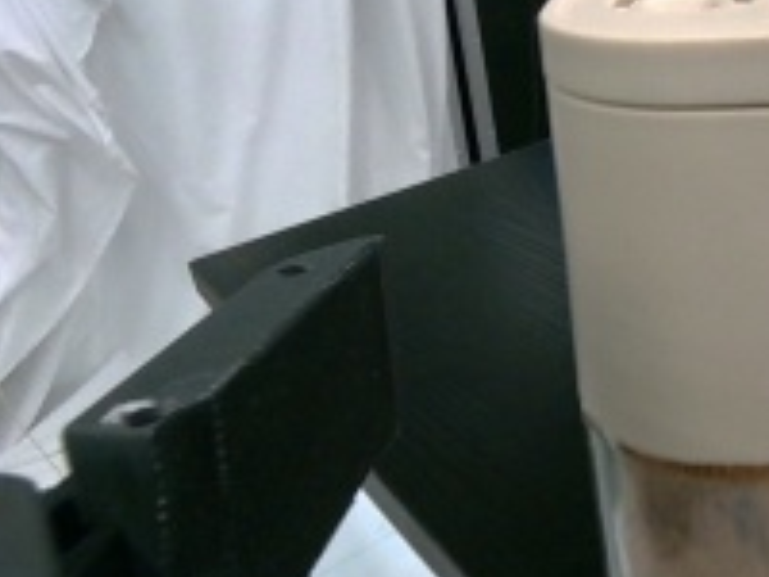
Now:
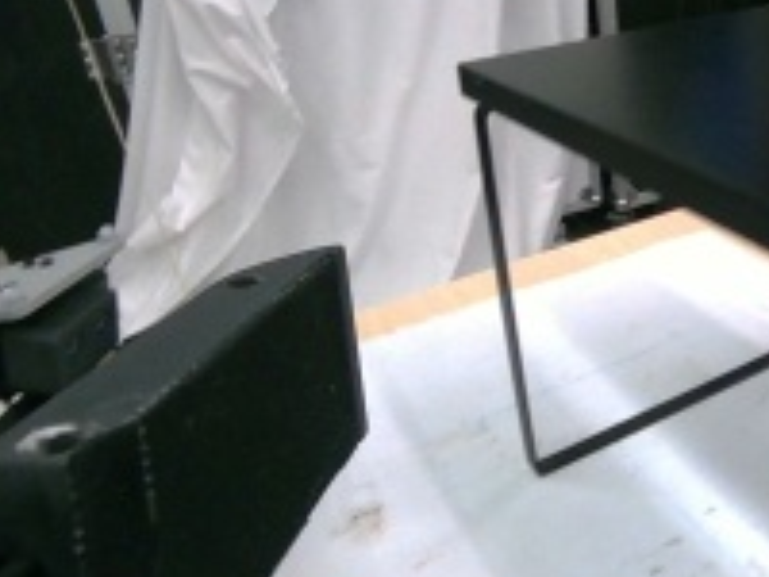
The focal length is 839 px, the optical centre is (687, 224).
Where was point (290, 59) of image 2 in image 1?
[113, 103]
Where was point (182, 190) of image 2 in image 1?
out of view
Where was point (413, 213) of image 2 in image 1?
hidden
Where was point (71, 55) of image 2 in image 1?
out of view
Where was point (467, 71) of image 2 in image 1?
[199, 273]
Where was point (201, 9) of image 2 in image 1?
[0, 57]
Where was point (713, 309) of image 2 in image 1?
hidden
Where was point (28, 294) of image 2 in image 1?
out of view
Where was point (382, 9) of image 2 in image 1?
[218, 42]
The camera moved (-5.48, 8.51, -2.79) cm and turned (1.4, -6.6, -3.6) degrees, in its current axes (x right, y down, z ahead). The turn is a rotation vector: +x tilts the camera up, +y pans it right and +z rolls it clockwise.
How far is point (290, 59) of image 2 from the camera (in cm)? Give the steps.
In image 1: (113, 103)
Lens distortion: small
Without the rotation = (113, 103) rotated by (-1.4, 6.6, 3.6) degrees = (254, 101)
Disparity in y = 101 - 59 = 42 px
Pixels from centre = 101 - 224 = -123 px
Depth = (focal length · move down - pixels from centre · move ahead) / disparity = (839 · 8.51 - (-123) · (-2.79)) / 42 = (7139.89 - 343.17) / 42 = 6796.72 / 42 = 161.8 cm
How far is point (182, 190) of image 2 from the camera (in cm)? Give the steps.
In image 1: out of view, so can't triangulate
Estimated depth ≈ 153.7 cm
